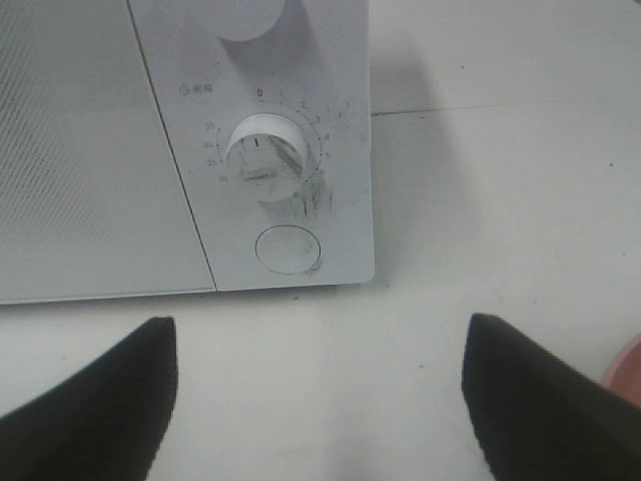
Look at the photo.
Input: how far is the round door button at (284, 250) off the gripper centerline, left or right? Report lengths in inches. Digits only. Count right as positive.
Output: -0.6
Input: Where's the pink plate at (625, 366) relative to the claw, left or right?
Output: right
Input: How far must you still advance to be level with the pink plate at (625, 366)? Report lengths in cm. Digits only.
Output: 7.9
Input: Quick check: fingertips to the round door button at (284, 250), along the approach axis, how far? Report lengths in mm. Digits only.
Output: 148
